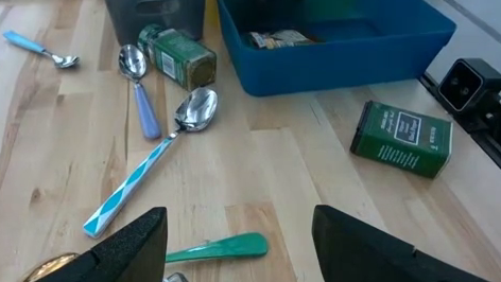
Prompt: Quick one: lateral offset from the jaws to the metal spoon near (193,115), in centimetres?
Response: left: 3 centimeters

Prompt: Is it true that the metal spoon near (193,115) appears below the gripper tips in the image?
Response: no

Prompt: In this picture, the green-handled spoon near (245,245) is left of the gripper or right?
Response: right

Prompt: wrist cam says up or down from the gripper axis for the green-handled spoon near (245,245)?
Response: down

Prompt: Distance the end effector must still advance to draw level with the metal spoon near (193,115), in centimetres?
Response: 27 centimeters

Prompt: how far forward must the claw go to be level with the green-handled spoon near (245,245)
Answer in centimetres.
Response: 14 centimeters

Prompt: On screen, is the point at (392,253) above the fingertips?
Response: no

